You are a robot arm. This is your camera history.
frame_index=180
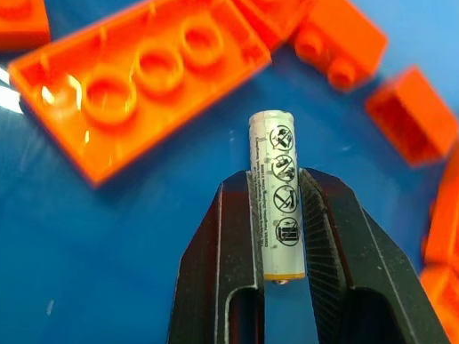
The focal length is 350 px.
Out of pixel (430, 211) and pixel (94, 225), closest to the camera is pixel (94, 225).
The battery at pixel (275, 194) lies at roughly 10 cm from the camera.
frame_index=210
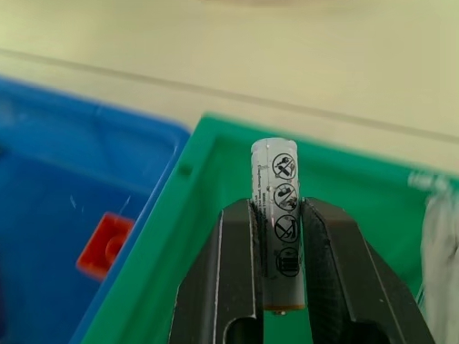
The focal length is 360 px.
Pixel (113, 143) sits 21 cm from the camera.
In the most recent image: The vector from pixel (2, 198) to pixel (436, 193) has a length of 25 cm.
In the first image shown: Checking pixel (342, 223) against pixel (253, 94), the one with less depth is pixel (342, 223).
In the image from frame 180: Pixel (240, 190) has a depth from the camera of 9 cm.
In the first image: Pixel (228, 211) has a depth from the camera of 8 cm.
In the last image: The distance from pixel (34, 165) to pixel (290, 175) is 21 cm.
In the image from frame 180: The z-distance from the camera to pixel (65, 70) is 9 cm.
